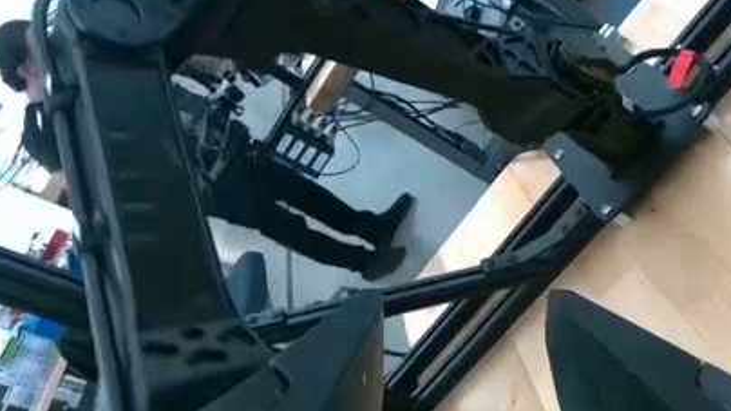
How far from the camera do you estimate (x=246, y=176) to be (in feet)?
6.473

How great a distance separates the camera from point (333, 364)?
0.245 ft

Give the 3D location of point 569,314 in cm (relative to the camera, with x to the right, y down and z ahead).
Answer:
(3.3, 1.7, 9.1)

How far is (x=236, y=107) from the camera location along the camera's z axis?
199.9 cm

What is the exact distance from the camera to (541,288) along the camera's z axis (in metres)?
0.543

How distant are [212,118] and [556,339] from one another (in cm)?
186.1

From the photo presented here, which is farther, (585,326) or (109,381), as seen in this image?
(109,381)

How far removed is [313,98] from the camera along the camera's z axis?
1.734 meters

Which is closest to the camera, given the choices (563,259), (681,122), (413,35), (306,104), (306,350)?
(306,350)

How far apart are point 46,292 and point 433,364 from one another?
37.1 centimetres

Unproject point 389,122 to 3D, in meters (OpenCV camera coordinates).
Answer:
(0.079, -0.255, 1.810)

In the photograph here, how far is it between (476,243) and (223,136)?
4.253 feet

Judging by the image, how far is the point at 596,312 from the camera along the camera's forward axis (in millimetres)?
90

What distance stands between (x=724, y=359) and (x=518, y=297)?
204 mm

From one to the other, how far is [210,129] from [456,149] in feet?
2.493

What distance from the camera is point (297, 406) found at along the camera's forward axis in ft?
0.212

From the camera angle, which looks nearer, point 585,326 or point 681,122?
point 585,326

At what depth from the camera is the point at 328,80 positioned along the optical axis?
169.6 centimetres

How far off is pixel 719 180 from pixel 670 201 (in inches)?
1.68

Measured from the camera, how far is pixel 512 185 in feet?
2.169

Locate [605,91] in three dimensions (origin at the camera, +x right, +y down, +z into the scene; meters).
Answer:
(0.187, -0.089, 0.445)

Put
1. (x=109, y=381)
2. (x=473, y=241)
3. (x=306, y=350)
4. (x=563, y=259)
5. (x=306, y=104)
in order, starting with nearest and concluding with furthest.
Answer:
(x=306, y=350)
(x=109, y=381)
(x=563, y=259)
(x=473, y=241)
(x=306, y=104)

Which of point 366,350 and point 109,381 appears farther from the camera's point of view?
point 109,381
